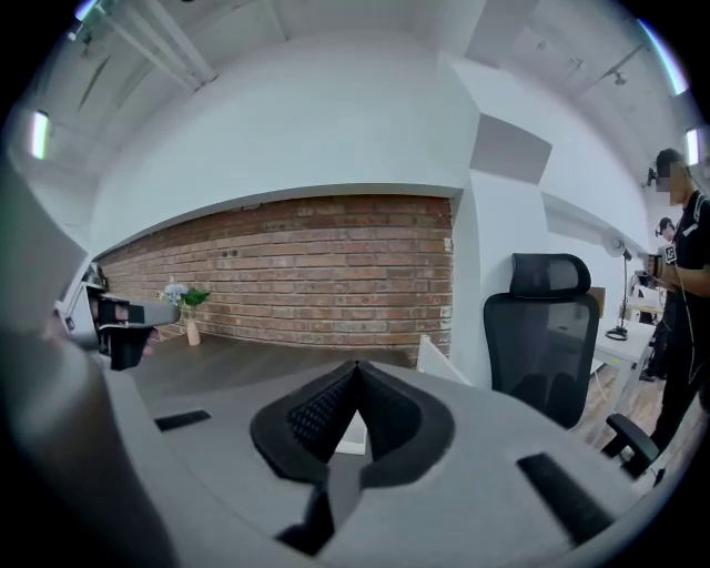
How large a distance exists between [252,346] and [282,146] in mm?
904

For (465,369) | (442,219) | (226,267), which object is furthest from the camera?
(226,267)

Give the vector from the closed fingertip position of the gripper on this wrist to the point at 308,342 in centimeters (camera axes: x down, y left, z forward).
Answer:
(23.9, 21.3, 63.2)

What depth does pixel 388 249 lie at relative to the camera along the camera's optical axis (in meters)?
0.709

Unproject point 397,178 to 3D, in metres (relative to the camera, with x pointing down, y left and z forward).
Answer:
(-0.379, -0.154, 0.559)

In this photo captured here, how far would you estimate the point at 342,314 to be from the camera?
2.385 feet

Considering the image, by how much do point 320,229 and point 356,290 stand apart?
0.317 meters

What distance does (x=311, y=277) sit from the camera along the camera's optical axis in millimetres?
730

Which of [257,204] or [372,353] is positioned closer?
[372,353]

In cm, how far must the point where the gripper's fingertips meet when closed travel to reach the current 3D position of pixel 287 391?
4.7

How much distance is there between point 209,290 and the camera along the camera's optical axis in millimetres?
764

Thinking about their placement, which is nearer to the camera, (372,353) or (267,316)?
(372,353)

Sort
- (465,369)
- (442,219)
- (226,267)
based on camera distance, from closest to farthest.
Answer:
(465,369)
(442,219)
(226,267)

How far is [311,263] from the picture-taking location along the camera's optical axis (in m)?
0.728

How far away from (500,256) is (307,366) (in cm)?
80.1

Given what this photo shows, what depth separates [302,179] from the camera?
1.896ft

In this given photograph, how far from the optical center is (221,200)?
0.601 m

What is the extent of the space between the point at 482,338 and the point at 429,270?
1.143 feet

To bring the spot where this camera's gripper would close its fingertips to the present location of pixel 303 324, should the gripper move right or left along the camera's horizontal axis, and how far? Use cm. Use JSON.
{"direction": "left", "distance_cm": 23.6}

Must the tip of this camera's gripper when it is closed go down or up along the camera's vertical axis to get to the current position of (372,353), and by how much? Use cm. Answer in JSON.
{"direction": "down", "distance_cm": 25.3}

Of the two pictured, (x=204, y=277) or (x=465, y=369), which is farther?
(x=204, y=277)

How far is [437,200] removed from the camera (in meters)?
0.690

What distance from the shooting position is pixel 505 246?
490mm

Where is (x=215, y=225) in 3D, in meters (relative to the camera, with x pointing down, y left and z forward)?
(-0.301, 0.784, 0.751)

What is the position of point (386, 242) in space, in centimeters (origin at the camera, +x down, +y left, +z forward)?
(-16.2, -13.1, 70.9)

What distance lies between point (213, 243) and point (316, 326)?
739mm

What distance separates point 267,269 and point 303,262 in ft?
0.603
